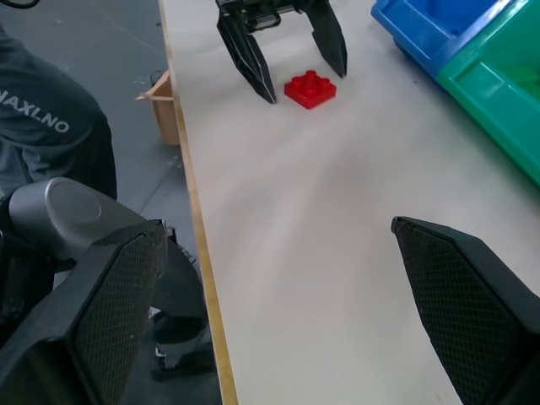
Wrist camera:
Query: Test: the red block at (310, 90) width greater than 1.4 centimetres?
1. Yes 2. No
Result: 1
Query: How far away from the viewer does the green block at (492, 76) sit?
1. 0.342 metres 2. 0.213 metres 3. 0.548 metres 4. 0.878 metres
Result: 2
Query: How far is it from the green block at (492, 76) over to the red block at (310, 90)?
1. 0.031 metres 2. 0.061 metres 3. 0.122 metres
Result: 3
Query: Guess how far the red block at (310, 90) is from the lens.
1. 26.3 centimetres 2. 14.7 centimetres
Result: 1
